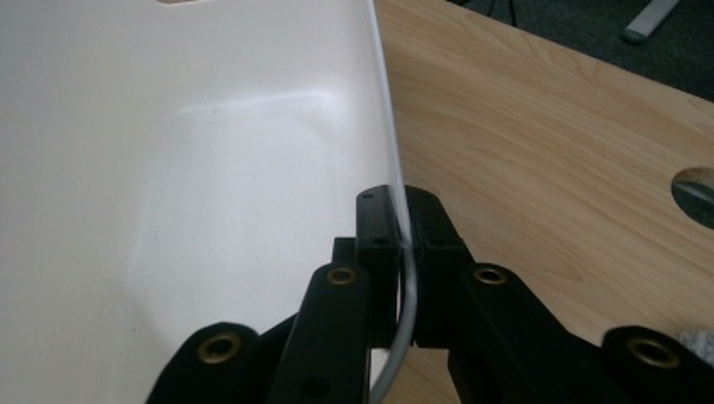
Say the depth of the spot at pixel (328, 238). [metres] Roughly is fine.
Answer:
0.23
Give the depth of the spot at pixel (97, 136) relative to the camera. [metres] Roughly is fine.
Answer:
0.23
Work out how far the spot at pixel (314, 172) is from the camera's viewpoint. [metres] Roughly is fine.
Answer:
0.25
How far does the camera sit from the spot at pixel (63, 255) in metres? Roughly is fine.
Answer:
0.20
